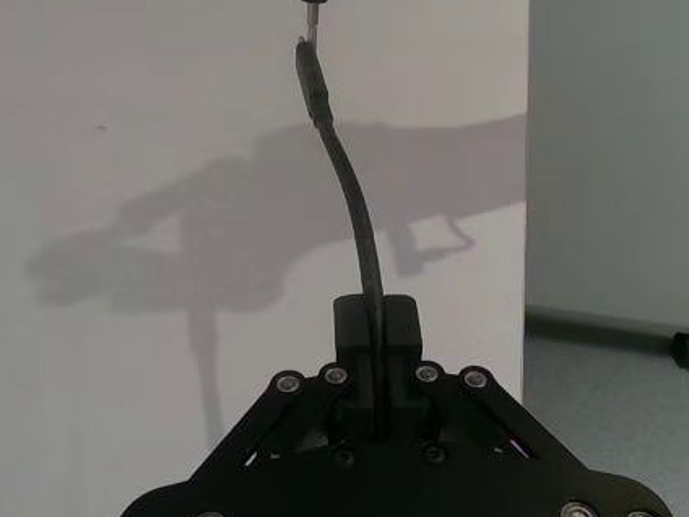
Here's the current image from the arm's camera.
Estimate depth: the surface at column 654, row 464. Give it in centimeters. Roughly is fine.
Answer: 110 cm
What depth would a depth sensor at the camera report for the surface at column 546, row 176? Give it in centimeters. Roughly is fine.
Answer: 96 cm
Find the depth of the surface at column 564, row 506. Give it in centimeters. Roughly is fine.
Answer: 10 cm
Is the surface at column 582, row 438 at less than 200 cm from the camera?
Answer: Yes
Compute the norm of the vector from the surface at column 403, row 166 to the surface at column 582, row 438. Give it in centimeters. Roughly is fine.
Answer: 97 cm
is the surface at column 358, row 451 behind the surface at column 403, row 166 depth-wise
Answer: No
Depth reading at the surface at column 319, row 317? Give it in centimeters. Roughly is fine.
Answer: 27 cm
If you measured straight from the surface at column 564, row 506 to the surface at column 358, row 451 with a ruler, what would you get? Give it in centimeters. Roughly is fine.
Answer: 4 cm
